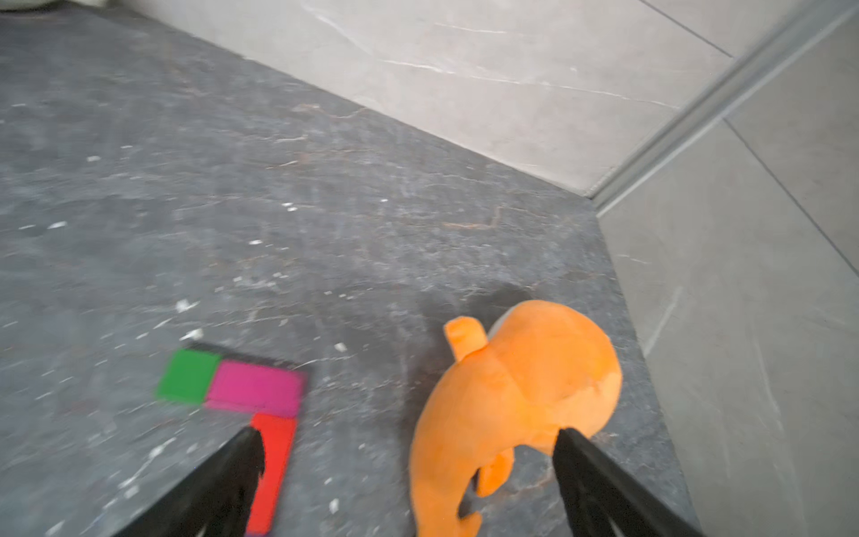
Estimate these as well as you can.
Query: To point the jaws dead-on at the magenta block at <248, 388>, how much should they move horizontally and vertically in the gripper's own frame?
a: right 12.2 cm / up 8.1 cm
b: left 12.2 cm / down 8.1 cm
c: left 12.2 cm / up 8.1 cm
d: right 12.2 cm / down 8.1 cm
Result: b
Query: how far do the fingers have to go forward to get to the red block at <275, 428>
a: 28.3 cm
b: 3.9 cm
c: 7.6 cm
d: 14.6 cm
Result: c
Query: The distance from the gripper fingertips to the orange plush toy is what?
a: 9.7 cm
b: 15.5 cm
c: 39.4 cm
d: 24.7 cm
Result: b
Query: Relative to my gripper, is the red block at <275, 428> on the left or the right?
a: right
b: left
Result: b
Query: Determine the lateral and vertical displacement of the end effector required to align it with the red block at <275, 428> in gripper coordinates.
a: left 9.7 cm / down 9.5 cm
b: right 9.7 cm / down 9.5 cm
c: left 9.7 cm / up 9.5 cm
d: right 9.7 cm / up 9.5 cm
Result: a
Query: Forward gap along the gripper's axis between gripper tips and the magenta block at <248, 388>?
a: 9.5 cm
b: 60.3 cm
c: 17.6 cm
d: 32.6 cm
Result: a
